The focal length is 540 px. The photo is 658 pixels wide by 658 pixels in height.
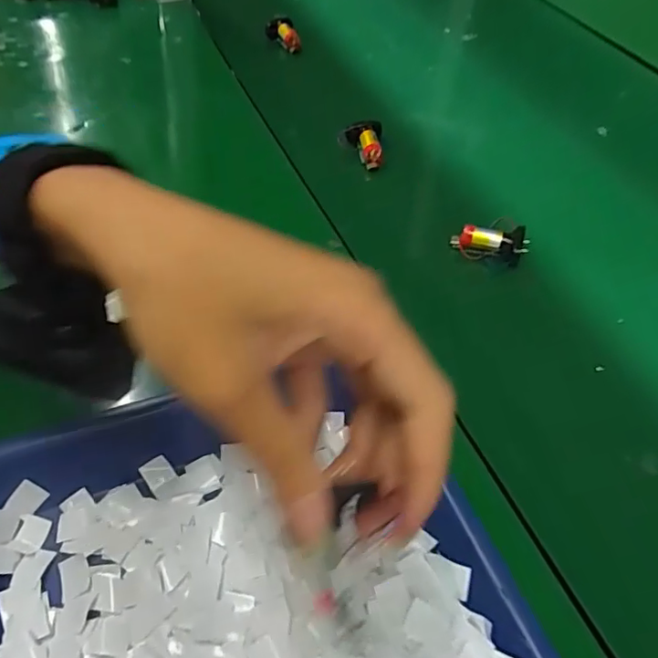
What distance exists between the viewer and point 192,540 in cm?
26.9

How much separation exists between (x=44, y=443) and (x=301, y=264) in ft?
0.630

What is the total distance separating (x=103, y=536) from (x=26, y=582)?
0.131 feet

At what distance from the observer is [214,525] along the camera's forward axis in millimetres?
273

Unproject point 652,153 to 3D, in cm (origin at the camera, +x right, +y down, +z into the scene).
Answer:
(30.7, -16.7, 54.2)

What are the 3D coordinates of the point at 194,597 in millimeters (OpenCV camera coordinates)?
(-64, 126, 252)

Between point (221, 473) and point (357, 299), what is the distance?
17.3 centimetres

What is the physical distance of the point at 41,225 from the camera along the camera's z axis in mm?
183

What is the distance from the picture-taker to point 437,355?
0.411m

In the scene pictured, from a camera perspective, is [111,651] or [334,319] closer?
[334,319]

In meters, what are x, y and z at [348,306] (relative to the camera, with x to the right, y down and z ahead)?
(0.005, -0.007, 0.163)

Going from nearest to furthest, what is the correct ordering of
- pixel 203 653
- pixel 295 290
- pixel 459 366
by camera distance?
pixel 295 290 < pixel 203 653 < pixel 459 366

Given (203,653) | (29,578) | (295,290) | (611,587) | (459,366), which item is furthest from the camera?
(459,366)

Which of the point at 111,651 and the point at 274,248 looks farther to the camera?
the point at 111,651

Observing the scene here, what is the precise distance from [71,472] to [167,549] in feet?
0.216

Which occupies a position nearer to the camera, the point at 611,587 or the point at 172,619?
the point at 172,619

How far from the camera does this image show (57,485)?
0.276 metres

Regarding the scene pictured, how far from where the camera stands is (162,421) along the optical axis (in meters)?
0.289

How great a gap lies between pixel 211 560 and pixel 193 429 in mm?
69

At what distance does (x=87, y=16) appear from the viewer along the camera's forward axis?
689mm

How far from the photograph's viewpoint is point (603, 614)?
1.040 ft

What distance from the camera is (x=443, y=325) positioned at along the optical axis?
16.59 inches

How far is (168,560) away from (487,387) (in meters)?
0.241
